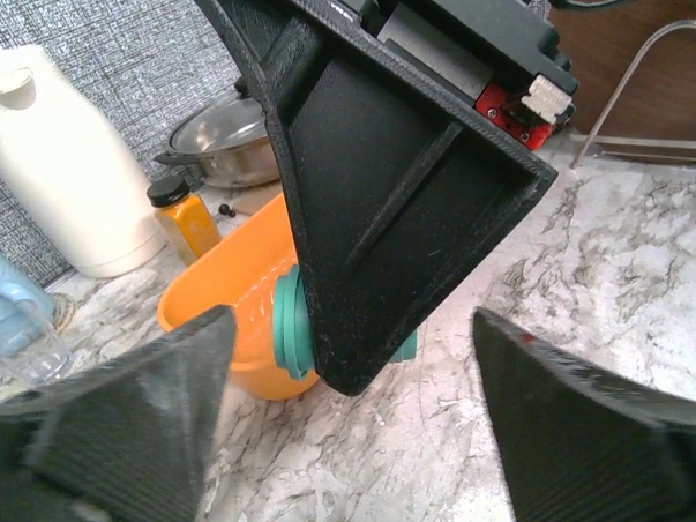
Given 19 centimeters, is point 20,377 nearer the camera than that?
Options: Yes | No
No

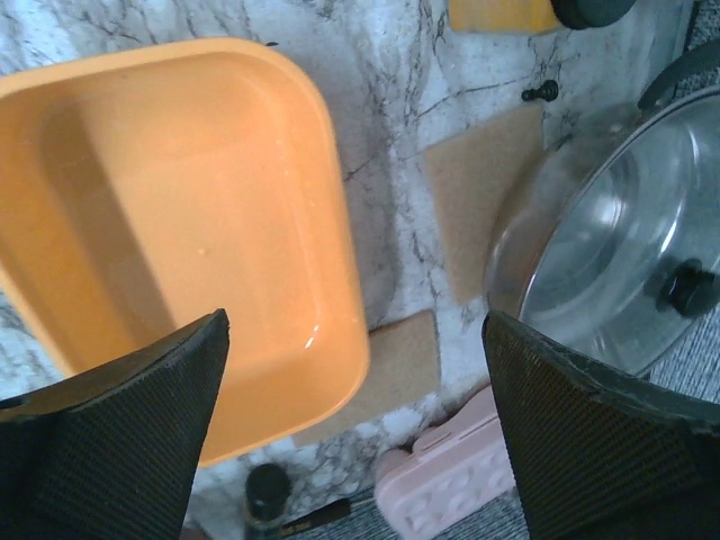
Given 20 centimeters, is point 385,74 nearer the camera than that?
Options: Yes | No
No

